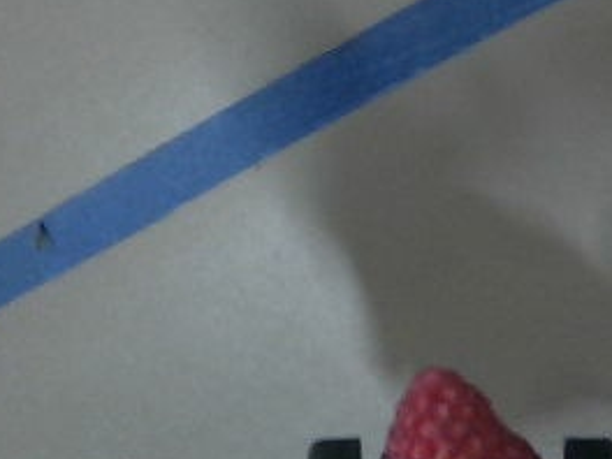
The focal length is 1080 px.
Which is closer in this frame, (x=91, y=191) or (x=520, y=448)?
(x=520, y=448)

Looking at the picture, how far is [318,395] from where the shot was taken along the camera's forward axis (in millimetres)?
182

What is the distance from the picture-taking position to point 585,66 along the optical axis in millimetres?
154

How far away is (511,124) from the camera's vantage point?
0.159 meters

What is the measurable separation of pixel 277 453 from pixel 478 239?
0.171 ft

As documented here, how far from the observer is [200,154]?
171 mm

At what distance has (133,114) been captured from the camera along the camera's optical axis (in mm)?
170

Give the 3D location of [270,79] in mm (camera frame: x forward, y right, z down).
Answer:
(164, -6, -23)

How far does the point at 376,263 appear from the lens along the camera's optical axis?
0.172 m

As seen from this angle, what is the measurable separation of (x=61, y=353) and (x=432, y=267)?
0.065 meters

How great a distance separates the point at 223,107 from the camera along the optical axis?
167 millimetres

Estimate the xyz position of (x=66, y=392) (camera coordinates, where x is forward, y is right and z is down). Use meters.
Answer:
(0.191, -0.041, 0.028)

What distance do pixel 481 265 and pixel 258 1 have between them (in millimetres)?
53

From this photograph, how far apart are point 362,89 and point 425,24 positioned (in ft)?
0.045

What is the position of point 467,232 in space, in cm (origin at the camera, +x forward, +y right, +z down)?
(16.7, 2.5, 0.1)

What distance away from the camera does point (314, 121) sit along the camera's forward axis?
0.165 metres

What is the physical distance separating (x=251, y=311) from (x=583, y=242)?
0.055 metres

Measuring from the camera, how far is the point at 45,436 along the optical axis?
195 mm

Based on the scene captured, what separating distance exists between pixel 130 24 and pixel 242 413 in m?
0.068

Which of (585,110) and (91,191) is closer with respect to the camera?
(585,110)
